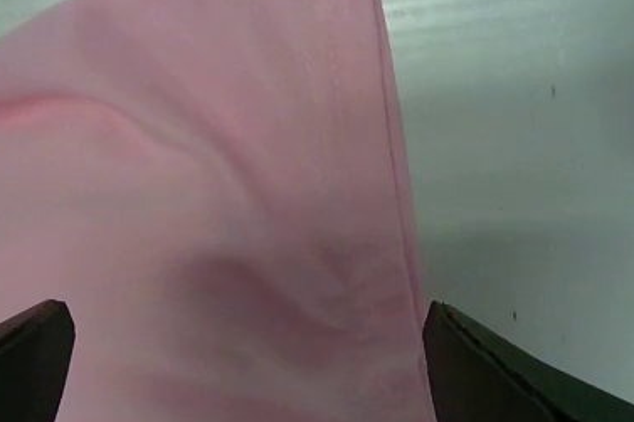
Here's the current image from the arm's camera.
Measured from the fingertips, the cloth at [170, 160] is 68 mm away.
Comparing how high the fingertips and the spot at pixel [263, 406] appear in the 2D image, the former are higher.
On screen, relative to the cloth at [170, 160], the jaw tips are lower.
